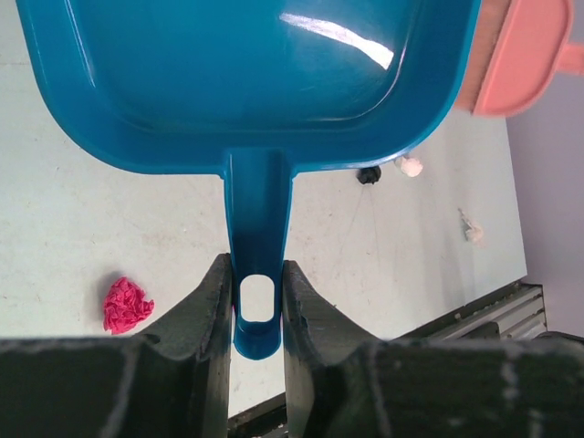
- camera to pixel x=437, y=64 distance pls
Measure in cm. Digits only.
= 11.7
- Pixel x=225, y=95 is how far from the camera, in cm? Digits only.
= 12.3
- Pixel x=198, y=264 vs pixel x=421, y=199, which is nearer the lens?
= pixel x=198, y=264
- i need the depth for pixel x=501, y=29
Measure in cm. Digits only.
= 33.9
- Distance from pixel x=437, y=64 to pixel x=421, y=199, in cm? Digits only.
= 47.1
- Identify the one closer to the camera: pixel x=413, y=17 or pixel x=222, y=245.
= pixel x=413, y=17
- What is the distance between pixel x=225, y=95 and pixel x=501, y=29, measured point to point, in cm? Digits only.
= 31.6
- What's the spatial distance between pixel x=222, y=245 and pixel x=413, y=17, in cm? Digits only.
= 26.9
